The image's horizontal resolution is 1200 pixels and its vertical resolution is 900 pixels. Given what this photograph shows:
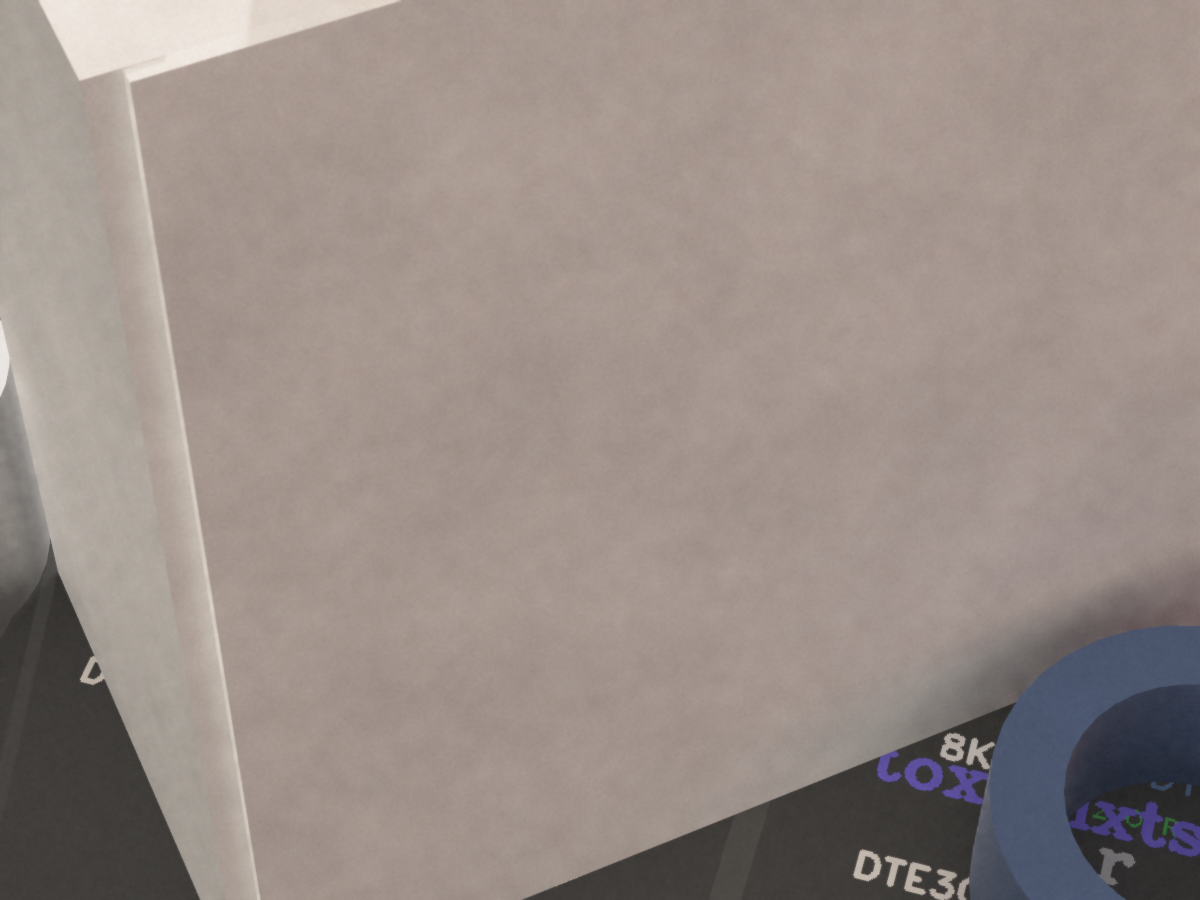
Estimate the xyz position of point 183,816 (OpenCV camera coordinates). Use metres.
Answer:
(-0.108, 0.095, 0.746)

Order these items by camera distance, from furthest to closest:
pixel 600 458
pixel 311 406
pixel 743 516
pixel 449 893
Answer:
pixel 449 893, pixel 743 516, pixel 600 458, pixel 311 406

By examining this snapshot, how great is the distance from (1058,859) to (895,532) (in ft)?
0.309

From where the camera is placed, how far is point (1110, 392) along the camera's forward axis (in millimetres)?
721

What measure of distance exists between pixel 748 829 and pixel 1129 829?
106mm

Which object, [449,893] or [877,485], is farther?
[449,893]

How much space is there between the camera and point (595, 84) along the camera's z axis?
55.5 centimetres

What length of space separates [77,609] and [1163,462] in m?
0.311

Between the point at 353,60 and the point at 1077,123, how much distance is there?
0.611ft

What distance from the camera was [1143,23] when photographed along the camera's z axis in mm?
617

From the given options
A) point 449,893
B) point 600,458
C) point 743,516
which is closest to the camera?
point 600,458

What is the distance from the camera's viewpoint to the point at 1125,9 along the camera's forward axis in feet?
2.004

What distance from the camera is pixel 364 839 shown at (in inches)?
28.34

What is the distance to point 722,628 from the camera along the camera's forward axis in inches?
28.41

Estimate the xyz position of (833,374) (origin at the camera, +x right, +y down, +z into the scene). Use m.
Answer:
(0.054, -0.017, 0.662)

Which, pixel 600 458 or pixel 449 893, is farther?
pixel 449 893

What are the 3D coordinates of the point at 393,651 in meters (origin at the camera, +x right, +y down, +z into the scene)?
(-0.048, 0.047, 0.665)

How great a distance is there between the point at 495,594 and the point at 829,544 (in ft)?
0.312

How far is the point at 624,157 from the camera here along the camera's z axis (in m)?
0.575

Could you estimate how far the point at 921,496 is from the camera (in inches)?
28.24

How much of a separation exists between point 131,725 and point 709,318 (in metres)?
0.251

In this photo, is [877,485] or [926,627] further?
[926,627]

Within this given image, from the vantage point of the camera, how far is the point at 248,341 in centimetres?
56.6
